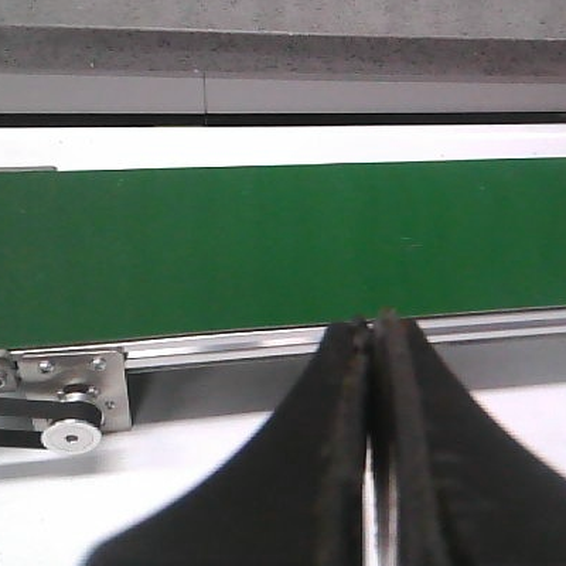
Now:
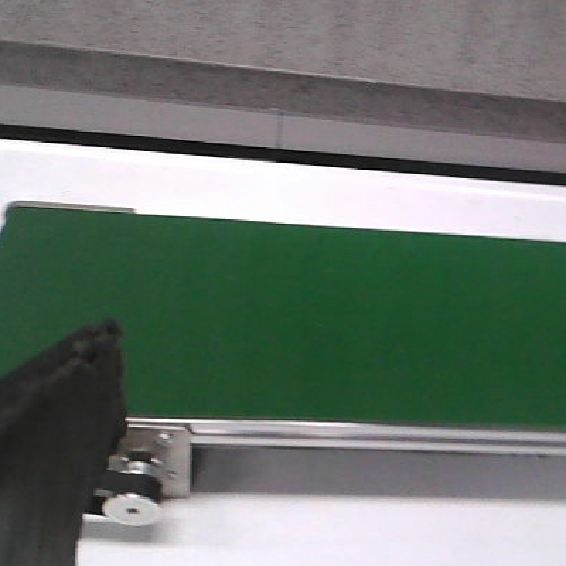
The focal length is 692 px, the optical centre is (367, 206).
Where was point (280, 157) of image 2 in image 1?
[210, 122]
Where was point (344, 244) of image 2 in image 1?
[268, 181]
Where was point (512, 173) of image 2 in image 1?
[439, 117]
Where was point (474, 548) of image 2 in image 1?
hidden
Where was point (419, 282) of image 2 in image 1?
[343, 208]
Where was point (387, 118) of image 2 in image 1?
[309, 70]
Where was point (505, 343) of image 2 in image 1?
[427, 253]
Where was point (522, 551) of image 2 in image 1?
hidden
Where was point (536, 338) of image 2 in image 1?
[456, 247]
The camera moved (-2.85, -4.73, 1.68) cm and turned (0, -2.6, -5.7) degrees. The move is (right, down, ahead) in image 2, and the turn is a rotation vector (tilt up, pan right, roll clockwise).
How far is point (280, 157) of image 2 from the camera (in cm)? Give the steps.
In image 1: (210, 122)
Lens distortion: small
Corrected for the turn = (210, 122) rotated by (0, 2.6, 5.7) degrees = (252, 109)
Shift in y = 109 − 157 = -48 px
Pixels from centre = 109 − 206 = -97 px
Depth = (focal length × move down − pixels from centre × move ahead) ÷ shift = (692 × (-4.73) − (-97) × 1.68) ÷ (-48) = (-3273.16 − (-162.96)) ÷ (-48) = -3110.2 ÷ (-48) = 64.8 cm
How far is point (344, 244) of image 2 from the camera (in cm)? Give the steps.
In image 1: (268, 181)
Lens distortion: small
Corrected for the turn = (268, 181) rotated by (0, 2.6, 5.7) degrees = (303, 173)
Shift in y = 173 − 244 = -71 px
Pixels from centre = 173 − 206 = -33 px
Depth = (focal length × move down − pixels from centre × move ahead) ÷ shift = (692 × (-4.73) − (-33) × 1.68) ÷ (-71) = (-3273.16 − (-55.44)) ÷ (-71) = -3217.72 ÷ (-71) = 45.3 cm
